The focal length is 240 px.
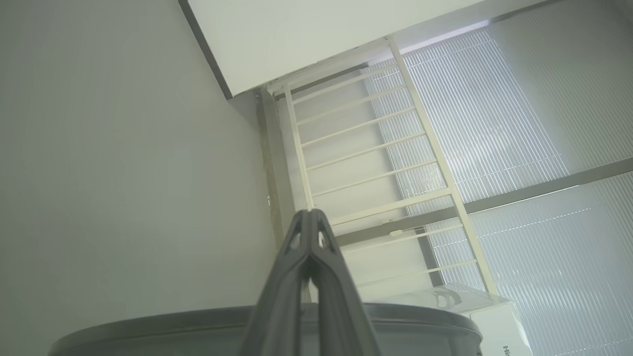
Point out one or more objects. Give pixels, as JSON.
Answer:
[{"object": "pale railing", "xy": [366, 149]}]

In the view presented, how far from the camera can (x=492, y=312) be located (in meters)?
0.425
